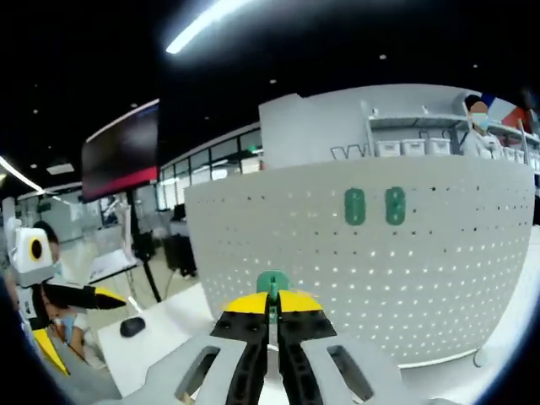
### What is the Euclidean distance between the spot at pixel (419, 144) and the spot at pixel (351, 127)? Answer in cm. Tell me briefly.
Roughly 113 cm.

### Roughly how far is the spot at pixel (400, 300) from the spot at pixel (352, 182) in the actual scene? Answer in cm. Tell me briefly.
approx 18 cm

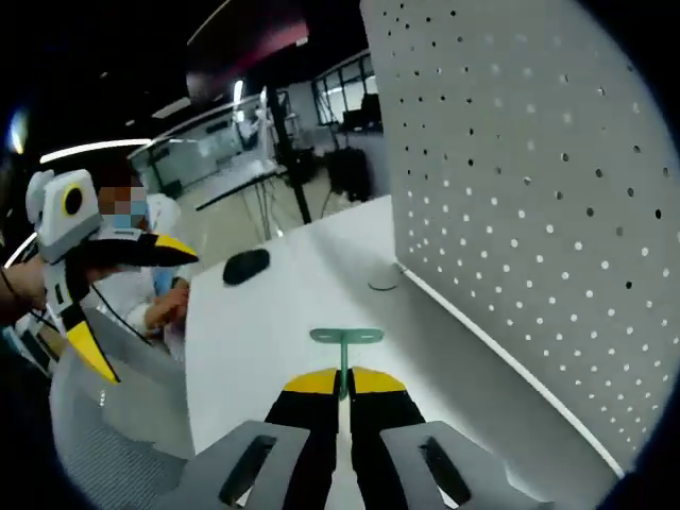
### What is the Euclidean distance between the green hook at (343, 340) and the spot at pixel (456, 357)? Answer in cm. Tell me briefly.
Roughly 15 cm.

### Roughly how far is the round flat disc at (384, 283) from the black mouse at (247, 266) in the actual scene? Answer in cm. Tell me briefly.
approx 24 cm

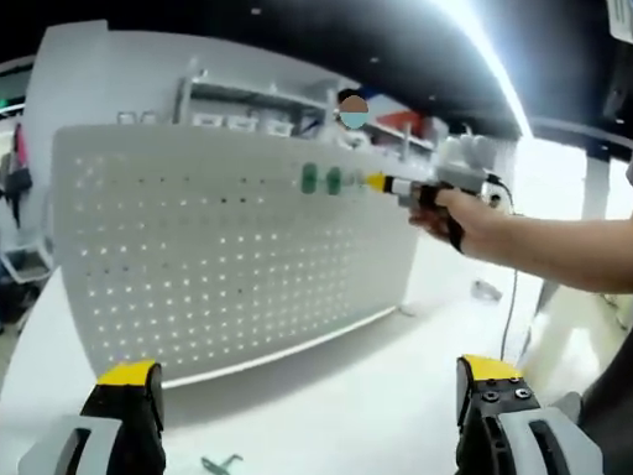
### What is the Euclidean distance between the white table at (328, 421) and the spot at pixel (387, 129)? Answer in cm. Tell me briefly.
Roughly 375 cm.

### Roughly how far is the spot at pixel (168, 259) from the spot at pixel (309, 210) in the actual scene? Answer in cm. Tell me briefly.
approx 22 cm

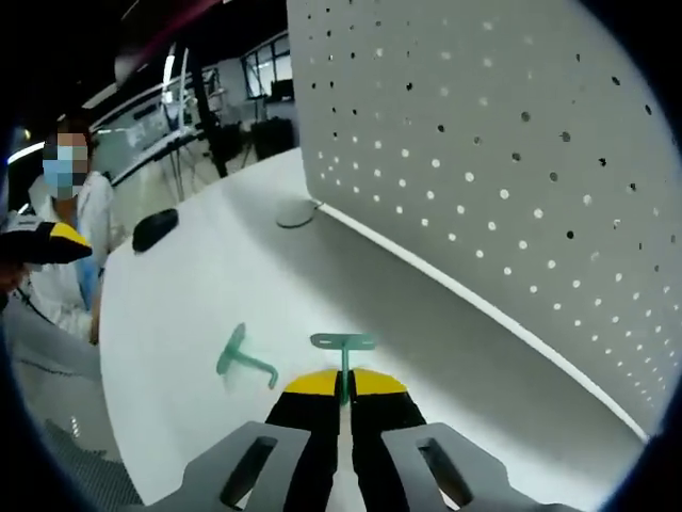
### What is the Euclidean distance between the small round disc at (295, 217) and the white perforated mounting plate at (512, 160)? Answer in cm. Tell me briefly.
Roughly 24 cm.

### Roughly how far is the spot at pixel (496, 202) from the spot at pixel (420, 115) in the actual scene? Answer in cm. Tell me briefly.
approx 8 cm

